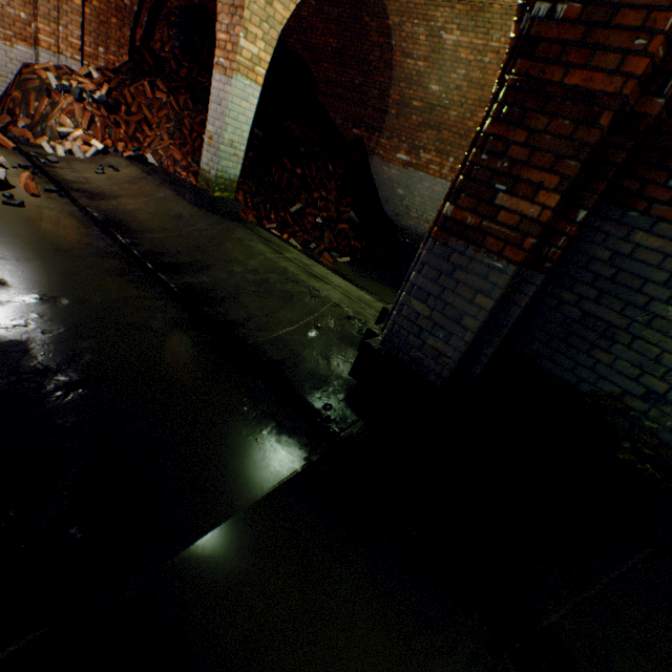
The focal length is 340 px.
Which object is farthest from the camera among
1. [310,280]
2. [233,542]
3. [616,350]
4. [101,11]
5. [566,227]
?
[101,11]

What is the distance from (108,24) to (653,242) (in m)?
10.4

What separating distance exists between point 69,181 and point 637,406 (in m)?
7.52

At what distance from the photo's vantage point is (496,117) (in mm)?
2236

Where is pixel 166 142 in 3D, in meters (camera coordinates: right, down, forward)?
(-3.61, -4.12, 7.15)

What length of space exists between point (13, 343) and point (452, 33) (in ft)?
27.1

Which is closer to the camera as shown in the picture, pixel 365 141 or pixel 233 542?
pixel 233 542

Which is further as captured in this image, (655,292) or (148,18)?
(148,18)

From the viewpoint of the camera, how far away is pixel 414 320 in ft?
9.22

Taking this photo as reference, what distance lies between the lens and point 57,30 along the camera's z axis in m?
6.68

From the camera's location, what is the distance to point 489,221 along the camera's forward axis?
2355 mm

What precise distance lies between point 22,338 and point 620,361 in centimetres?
436

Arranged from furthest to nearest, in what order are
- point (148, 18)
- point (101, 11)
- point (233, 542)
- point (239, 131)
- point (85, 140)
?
point (148, 18), point (101, 11), point (85, 140), point (239, 131), point (233, 542)

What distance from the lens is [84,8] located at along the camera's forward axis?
265 inches

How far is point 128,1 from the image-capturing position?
7.05 metres

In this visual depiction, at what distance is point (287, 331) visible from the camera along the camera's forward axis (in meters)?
3.50

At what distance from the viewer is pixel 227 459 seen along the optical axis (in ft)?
7.06

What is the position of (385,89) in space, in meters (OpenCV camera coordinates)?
(1.20, -5.93, 8.09)

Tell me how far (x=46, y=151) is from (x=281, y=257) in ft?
17.3

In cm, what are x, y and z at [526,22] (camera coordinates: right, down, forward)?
(126, -208, 223)

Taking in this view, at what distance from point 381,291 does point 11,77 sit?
8593mm

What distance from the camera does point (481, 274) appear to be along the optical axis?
244cm
